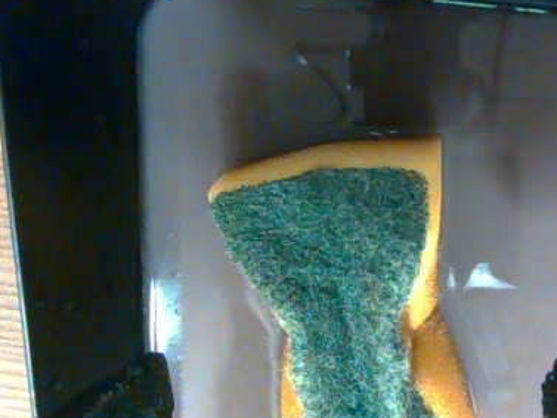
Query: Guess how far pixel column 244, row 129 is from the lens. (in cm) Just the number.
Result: 13.4
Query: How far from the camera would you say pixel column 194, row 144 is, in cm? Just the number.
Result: 13.9
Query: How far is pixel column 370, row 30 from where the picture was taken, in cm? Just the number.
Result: 11.9
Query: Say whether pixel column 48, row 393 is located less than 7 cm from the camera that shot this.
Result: no
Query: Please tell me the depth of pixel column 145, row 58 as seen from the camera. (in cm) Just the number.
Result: 13.5
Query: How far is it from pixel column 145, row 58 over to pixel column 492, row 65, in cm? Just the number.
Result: 9.1
